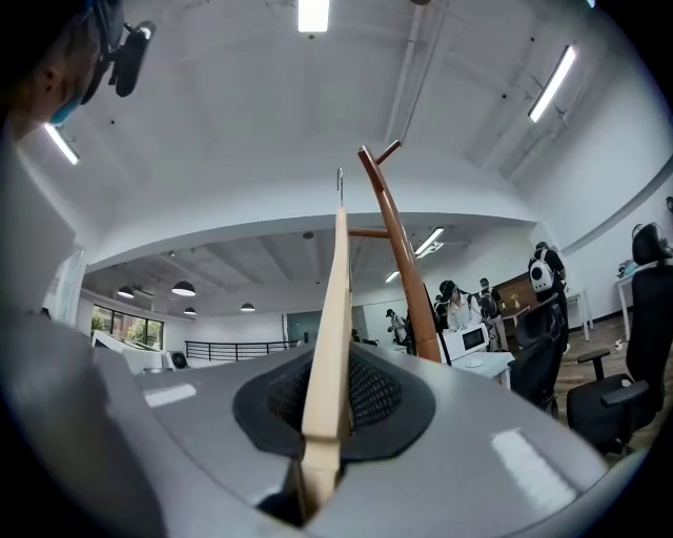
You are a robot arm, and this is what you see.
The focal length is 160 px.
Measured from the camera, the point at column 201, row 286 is 5.115 m away.
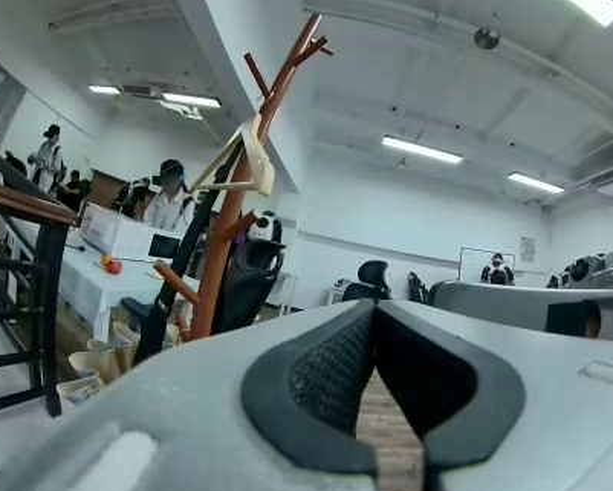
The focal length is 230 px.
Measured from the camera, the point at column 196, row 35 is 1.034 m away.
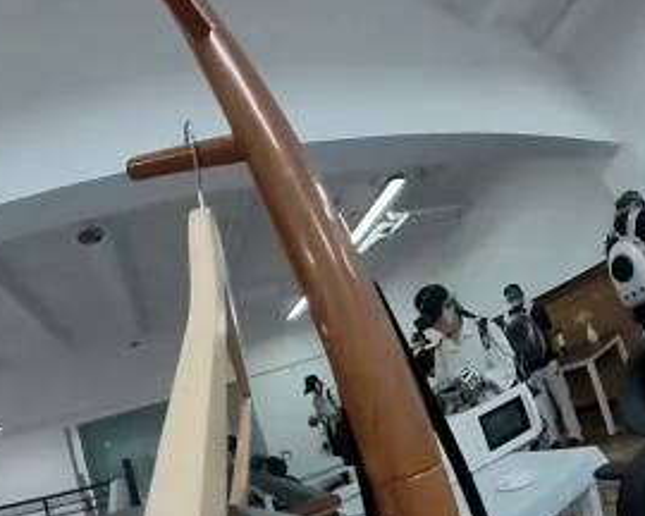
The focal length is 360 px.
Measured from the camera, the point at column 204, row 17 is 0.231 m away.
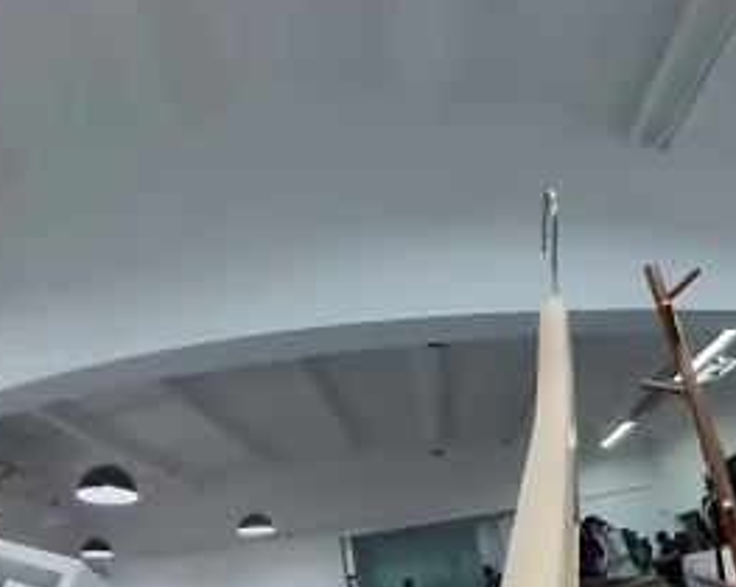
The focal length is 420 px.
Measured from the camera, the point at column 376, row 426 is 5.592 m away.
